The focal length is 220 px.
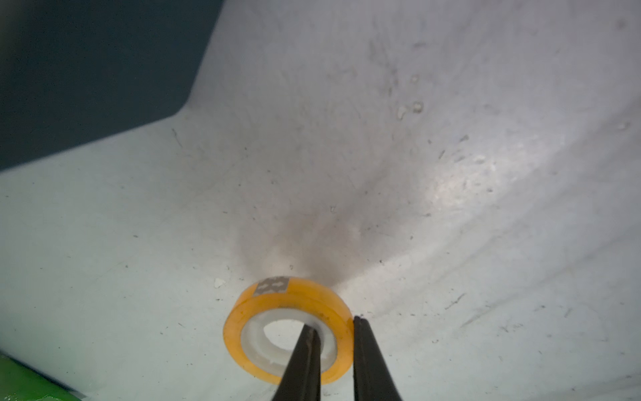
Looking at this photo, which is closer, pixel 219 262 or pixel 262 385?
pixel 219 262

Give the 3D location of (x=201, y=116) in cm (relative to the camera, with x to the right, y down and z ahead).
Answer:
(-4.6, -2.8, 8.0)

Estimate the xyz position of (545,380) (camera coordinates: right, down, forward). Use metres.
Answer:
(0.123, 0.095, 0.127)

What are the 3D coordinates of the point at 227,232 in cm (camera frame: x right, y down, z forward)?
(-4.8, 1.3, 10.5)

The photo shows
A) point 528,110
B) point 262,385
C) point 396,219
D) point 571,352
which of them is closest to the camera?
point 528,110

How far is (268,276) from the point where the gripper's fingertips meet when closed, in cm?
4.0

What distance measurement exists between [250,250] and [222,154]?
1.78 inches

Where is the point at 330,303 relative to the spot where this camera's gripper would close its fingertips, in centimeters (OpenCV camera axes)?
(0.0, -1.7, -1.7)

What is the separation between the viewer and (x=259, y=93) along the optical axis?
7.3cm

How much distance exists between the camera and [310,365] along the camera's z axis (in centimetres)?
6.8

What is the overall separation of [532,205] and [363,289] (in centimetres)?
7.5

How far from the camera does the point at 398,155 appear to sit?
0.077 m

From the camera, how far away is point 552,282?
0.309ft

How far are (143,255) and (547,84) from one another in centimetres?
18.0

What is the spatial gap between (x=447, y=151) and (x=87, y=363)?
1.071 ft

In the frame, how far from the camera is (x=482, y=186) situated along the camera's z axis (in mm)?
79

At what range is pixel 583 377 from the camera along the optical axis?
0.121 meters

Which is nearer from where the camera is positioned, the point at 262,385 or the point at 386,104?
the point at 386,104

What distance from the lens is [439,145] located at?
7.4cm

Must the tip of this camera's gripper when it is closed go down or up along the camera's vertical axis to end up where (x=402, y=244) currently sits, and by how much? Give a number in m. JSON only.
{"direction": "up", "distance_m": 0.034}

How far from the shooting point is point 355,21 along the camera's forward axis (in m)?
0.061

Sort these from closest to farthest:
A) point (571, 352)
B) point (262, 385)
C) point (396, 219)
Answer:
point (396, 219)
point (571, 352)
point (262, 385)

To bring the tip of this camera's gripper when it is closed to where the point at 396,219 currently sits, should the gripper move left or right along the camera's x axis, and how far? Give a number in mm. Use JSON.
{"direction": "right", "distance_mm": 27}

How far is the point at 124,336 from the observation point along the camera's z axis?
16.8cm

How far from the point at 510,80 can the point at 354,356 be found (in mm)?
90

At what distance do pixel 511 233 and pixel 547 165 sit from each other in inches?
1.01

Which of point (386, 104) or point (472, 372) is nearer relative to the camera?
point (386, 104)
